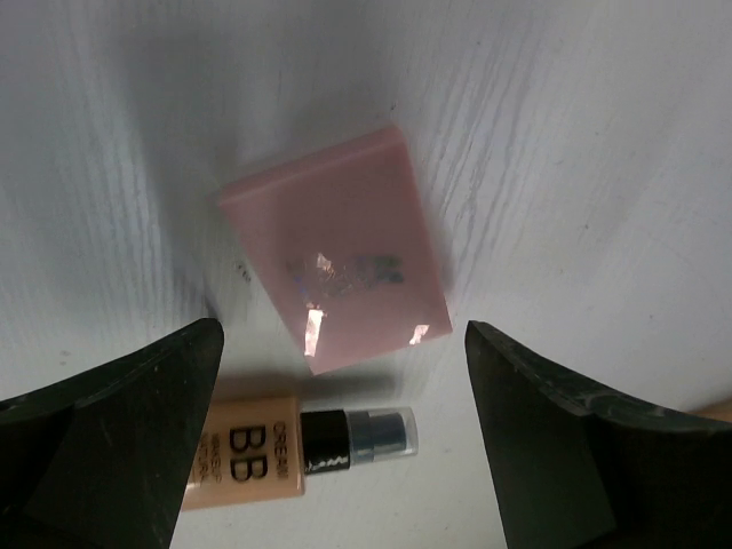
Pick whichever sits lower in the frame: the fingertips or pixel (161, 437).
pixel (161, 437)
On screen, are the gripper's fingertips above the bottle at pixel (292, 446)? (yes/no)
yes
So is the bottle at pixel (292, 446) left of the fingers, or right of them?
left
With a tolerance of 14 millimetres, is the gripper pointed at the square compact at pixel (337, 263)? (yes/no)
no
